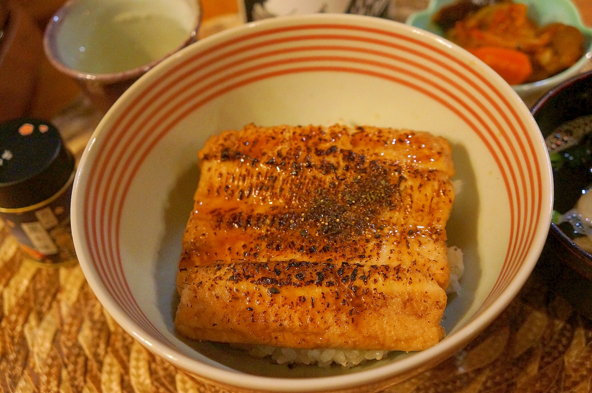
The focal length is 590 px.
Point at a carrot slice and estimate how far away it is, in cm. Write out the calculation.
Location: (505, 62)
Edge pixels: (468, 49), (529, 74)
Size in the image = sqrt((529 - 468)^2 + (74 - 49)^2) = 66 px
Actual size ≈ 3.0 cm
Distance = focal length * actual size / size in the image = 590 * 3.0 / 66 = 26.8 cm
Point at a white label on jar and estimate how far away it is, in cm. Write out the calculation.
Location: (39, 238)
Edge pixels: (25, 222), (54, 253)
Size in the image = sqrt((54 - 25)^2 + (253 - 222)^2) = 42 px
Actual size ≈ 1.6 cm
Distance = focal length * actual size / size in the image = 590 * 1.6 / 42 = 22.5 cm
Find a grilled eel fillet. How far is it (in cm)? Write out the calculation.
Location: (317, 238)
Edge pixels: (180, 262), (447, 217)
Size in the image = sqrt((447 - 180)^2 + (262 - 217)^2) = 271 px
Actual size ≈ 8.8 cm
Distance = focal length * actual size / size in the image = 590 * 8.8 / 271 = 19.2 cm
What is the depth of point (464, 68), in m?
0.204
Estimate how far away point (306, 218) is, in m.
0.198
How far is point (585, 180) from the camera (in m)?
0.225
